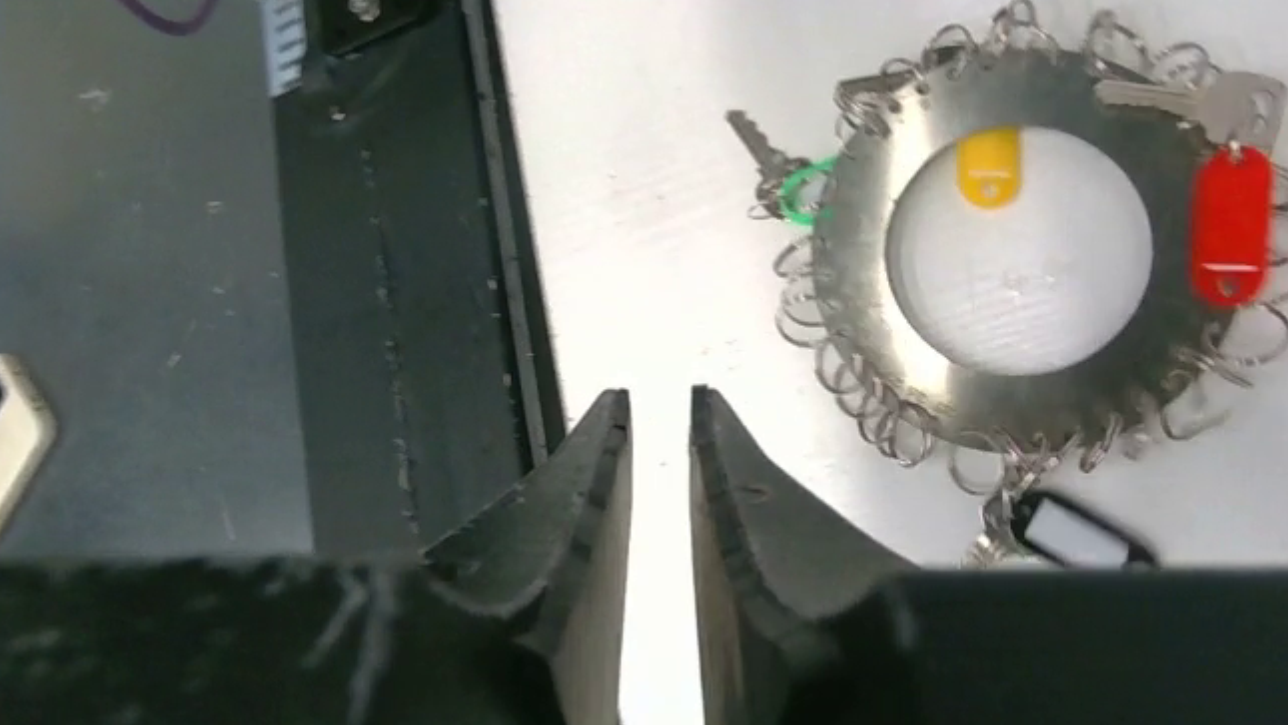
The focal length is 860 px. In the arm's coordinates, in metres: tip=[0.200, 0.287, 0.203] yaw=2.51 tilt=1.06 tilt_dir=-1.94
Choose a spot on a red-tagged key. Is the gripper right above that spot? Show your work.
Red-tagged key: at (1233, 182)
Going straight down, the gripper lands at: (879, 408)
Gap right in the picture ≈ 0.114 m
Gap up in the picture ≈ 0.067 m
Picture right, in the arm's axes = (cos(yaw), sin(yaw)) = (cos(2.51), sin(2.51)) = (-0.807, 0.590)
Picture up, in the arm's axes = (-sin(yaw), cos(yaw)) = (-0.590, -0.807)
Move = gap right × picture right + gap up × picture up = 0.114 × (-0.807, 0.590) + 0.067 × (-0.590, -0.807) = (-0.132, 0.013) m
Goal = tip + move = (0.200, 0.287) + (-0.132, 0.013) = (0.068, 0.300) m
Length of the move = √((-0.132)² + 0.013²) = 0.133 m
Lined up (within 0.02 m)? 0.133 ≥ 0.02, so no
